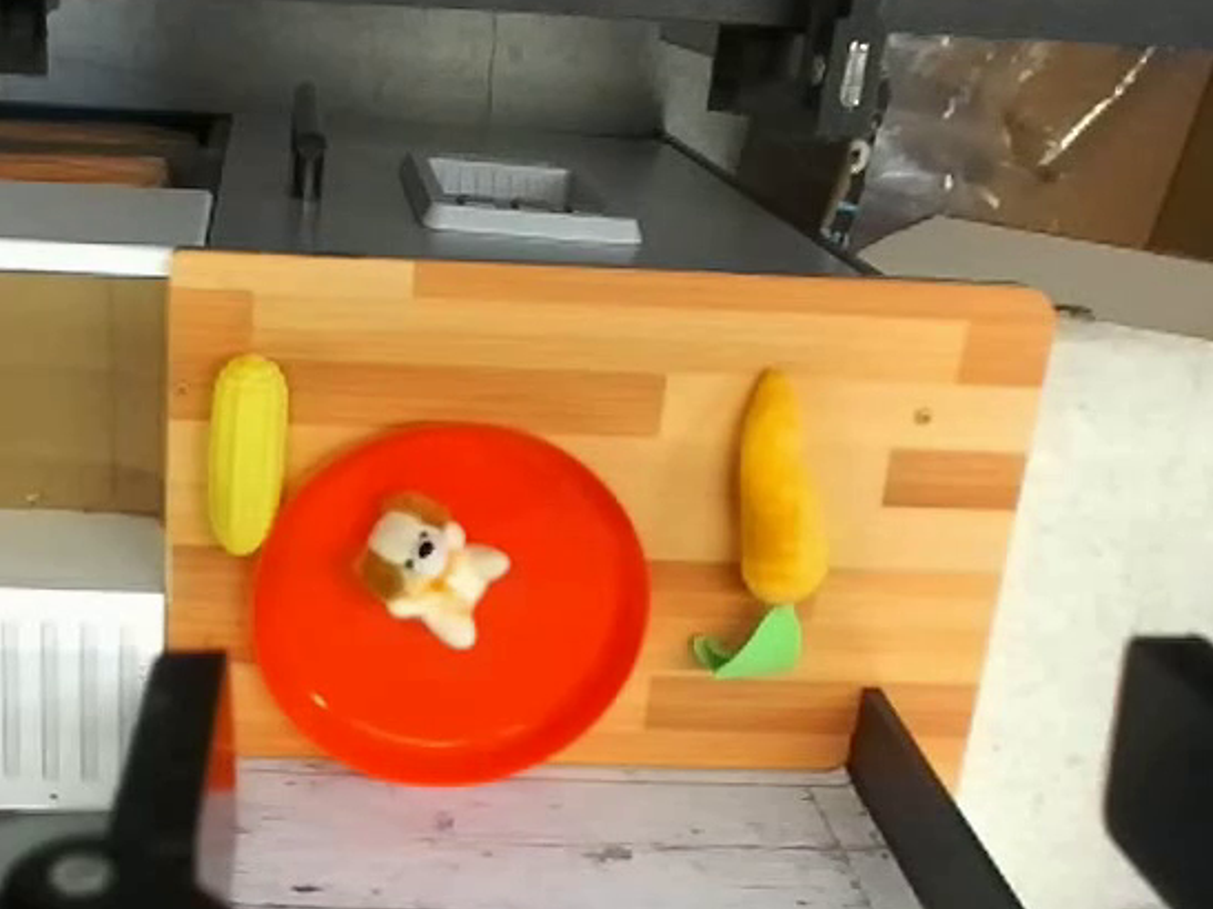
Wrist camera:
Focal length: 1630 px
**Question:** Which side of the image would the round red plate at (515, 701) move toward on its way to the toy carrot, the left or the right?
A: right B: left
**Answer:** A

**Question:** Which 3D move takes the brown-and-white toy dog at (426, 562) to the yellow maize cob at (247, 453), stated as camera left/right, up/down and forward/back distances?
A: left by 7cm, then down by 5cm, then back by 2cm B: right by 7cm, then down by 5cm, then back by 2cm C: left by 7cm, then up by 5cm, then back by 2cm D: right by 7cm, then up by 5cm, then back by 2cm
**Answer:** C

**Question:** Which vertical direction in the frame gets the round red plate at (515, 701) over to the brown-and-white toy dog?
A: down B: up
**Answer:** B

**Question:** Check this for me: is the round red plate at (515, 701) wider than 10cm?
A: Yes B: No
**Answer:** A

